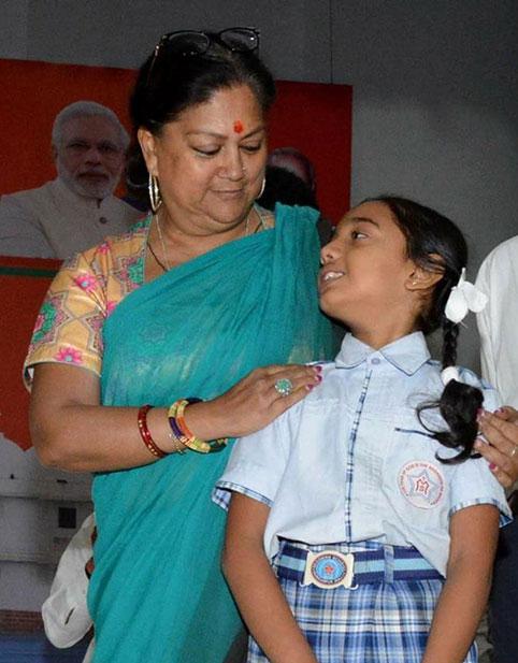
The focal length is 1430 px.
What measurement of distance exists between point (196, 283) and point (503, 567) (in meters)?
0.86

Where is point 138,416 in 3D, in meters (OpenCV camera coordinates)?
(-0.19, 0.13, 2.25)

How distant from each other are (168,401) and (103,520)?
0.24 m

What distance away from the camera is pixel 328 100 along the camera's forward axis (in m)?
5.60

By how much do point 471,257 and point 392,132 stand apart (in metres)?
3.32

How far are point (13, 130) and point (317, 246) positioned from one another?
3257mm

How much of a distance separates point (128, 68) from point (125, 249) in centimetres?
318

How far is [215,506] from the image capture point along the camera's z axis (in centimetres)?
231

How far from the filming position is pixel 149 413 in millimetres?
2246

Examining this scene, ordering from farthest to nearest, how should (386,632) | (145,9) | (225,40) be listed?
1. (145,9)
2. (225,40)
3. (386,632)

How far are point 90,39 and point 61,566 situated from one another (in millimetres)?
3009

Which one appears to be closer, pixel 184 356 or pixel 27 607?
pixel 184 356

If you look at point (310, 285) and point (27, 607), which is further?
point (27, 607)

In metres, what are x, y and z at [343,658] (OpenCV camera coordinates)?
(0.12, 0.47, 2.05)

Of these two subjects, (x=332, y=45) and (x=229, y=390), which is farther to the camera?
(x=332, y=45)

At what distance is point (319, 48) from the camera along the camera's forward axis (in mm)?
5613

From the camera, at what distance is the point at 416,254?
88.7 inches

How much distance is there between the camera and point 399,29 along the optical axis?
5652mm

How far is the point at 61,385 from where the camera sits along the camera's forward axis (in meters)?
2.33

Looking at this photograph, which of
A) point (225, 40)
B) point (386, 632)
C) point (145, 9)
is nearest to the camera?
point (386, 632)

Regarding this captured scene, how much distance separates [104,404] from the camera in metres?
2.36

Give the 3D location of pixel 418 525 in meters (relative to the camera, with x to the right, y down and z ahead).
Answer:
(0.23, 0.28, 2.08)

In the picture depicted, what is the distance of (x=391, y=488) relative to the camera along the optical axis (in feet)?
6.84
